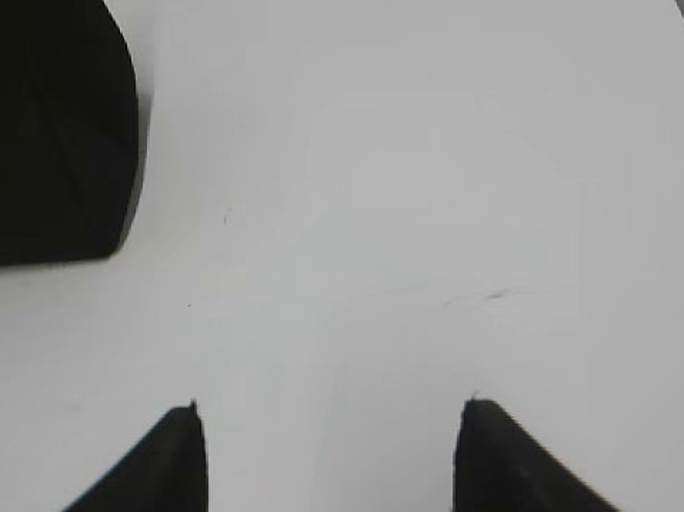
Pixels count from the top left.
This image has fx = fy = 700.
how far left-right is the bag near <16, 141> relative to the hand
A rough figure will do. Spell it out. Fifteen centimetres left.
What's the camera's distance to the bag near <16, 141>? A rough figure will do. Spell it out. Thirty-five centimetres.
